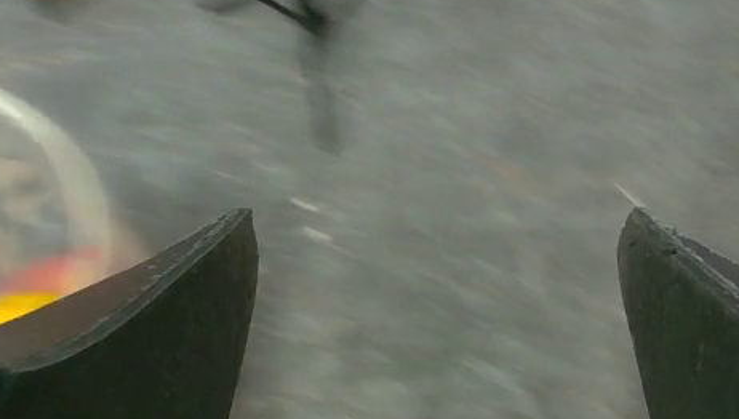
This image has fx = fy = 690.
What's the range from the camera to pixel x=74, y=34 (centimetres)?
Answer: 60.7 centimetres
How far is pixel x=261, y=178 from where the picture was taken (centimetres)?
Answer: 49.9 centimetres
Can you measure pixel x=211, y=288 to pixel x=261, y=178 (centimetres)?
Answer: 38.0 centimetres
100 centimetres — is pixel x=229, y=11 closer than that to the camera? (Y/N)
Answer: Y
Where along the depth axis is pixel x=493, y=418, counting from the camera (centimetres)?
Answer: 39.2 centimetres
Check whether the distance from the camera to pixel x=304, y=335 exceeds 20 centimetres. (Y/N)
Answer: Y
